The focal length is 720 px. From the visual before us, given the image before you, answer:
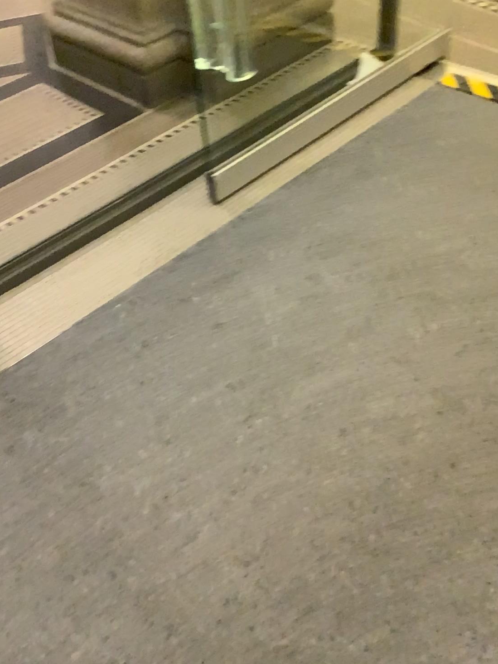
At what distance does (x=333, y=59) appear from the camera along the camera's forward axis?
9.87ft

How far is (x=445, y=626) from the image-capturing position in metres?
1.33

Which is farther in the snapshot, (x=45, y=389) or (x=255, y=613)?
(x=45, y=389)

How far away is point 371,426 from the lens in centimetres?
165

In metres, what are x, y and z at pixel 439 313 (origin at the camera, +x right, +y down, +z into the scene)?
(0.50, -0.05, 1.89)

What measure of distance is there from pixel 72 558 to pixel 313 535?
492mm

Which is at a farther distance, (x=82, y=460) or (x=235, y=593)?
(x=82, y=460)

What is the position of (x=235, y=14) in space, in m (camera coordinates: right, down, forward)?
(-0.06, -1.28, 2.85)

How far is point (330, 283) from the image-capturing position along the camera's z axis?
2.01m

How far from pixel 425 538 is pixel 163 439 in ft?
2.01

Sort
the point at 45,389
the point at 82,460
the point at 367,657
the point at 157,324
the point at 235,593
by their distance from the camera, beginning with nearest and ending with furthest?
the point at 367,657 → the point at 235,593 → the point at 82,460 → the point at 45,389 → the point at 157,324

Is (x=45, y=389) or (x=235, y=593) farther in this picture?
(x=45, y=389)

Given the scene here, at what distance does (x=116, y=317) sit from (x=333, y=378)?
0.63 metres

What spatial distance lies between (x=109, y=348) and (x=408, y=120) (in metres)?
1.45

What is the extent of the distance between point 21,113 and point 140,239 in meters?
1.04

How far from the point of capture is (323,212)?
2.25m

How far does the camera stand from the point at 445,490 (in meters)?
1.52

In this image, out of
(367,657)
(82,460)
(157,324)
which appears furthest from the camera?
(157,324)

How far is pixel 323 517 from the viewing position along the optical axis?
1502mm

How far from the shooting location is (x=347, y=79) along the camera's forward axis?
9.28 ft

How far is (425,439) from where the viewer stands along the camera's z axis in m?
1.61

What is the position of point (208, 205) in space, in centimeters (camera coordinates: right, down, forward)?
(-13, -41, 232)

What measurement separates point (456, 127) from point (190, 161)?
96 centimetres
